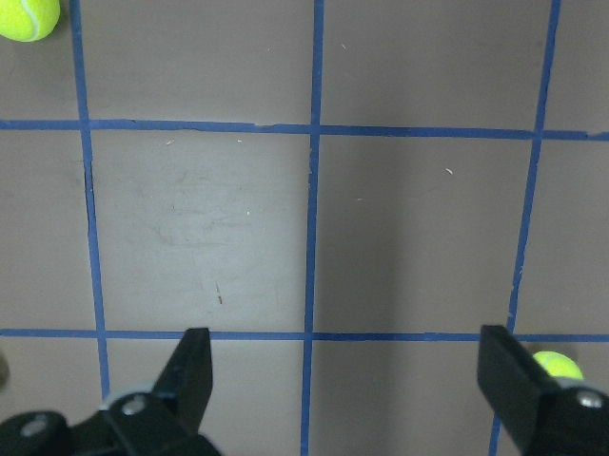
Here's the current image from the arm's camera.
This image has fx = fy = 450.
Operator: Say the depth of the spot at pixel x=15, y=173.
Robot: Around 47.3 centimetres.
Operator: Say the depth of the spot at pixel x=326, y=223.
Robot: Around 49.5 centimetres.
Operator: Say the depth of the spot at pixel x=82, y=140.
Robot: Around 46.7 centimetres.
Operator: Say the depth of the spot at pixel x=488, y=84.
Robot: Around 46.5 centimetres.
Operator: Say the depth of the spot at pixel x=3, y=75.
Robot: Around 45.0 centimetres.
